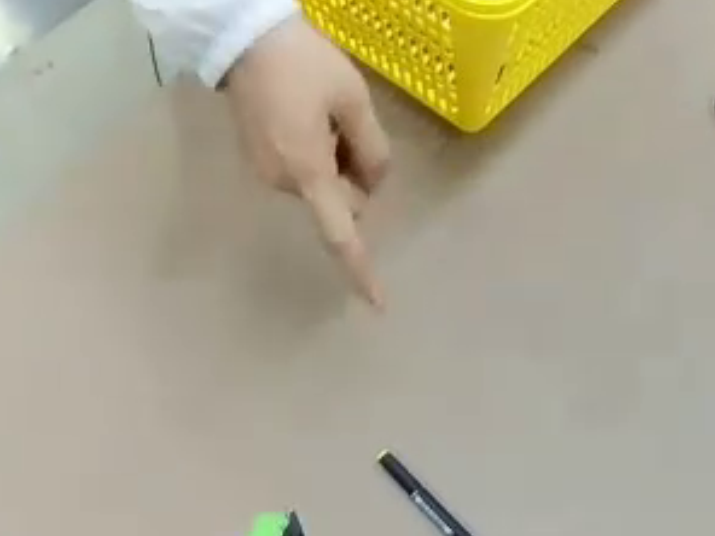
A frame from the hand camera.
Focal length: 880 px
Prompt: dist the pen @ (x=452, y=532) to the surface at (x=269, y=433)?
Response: 138 millimetres

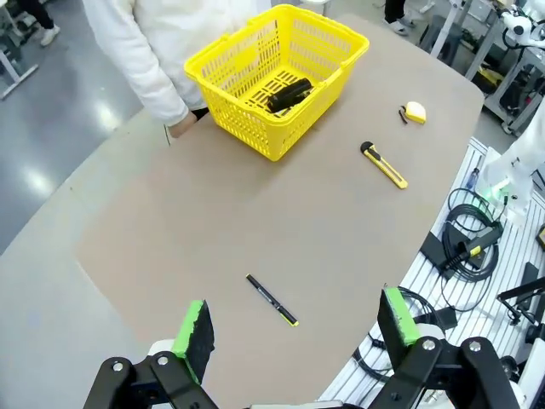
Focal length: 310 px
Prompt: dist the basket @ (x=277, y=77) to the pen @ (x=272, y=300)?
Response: 578 millimetres

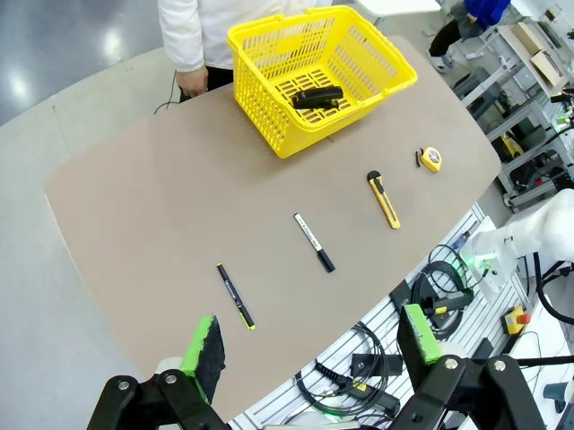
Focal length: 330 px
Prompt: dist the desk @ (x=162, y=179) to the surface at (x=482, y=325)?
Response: 1026 millimetres

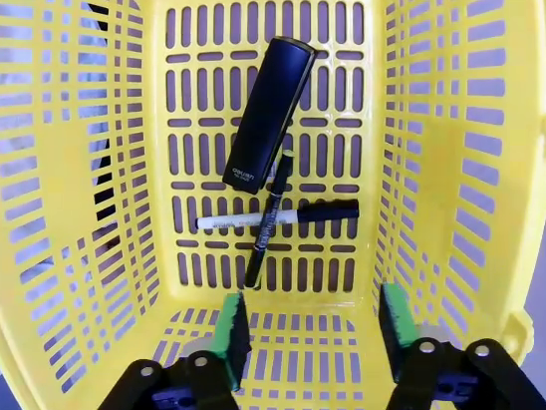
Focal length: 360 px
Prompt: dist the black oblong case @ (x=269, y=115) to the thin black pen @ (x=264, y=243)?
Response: 106 millimetres

